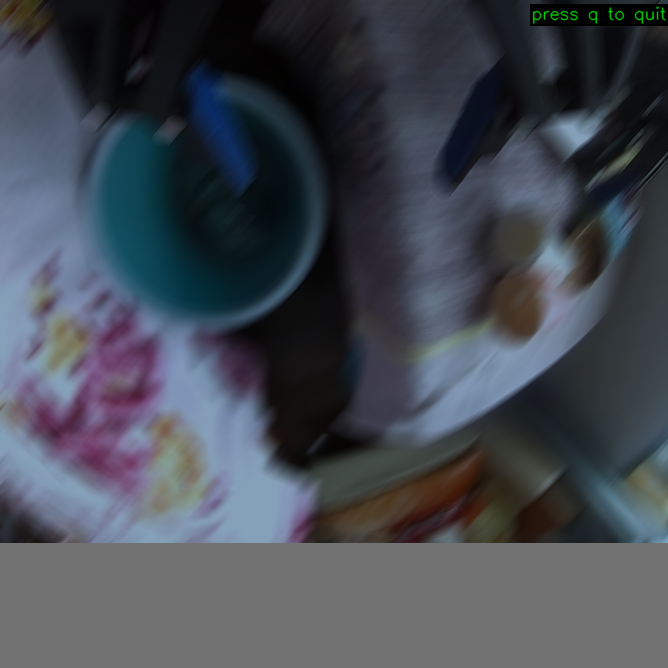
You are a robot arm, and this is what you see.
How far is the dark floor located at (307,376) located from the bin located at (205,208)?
81.5 cm

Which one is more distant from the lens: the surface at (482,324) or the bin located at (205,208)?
the bin located at (205,208)

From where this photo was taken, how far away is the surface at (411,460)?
83.6 cm

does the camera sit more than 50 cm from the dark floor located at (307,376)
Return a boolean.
true

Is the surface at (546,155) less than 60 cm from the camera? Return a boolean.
true

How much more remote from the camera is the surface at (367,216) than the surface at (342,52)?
7.7 cm

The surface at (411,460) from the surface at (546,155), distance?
100.9 cm

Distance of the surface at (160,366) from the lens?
26.6 cm

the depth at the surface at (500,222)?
23.3 cm

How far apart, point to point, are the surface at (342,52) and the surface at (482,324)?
30.0 cm

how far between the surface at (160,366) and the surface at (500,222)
38.4 cm

